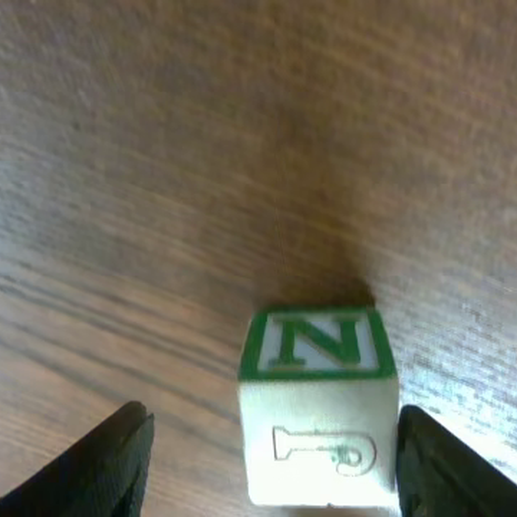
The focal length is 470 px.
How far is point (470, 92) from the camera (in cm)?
9.2
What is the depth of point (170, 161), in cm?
10.1
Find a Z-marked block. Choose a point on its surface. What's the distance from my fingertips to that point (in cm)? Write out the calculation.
Where the fingertips would meet: pixel (269, 428), depth ≈ 9.5 cm
Z-marked block: pixel (318, 368), depth ≈ 9.1 cm
Ahead = object depth - fingertip depth = 9.1 - 9.5 = -0.4 cm
Right of the fingertips ≈ 0.9 cm
Down from the fingertips ≈ -1.3 cm
Total distance = sqrt(ahead^2 + right^2 + down^2) = sqrt((-0.4)^2 + 0.9^2 + (-1.3)^2) = 1.6 cm
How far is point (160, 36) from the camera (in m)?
0.092
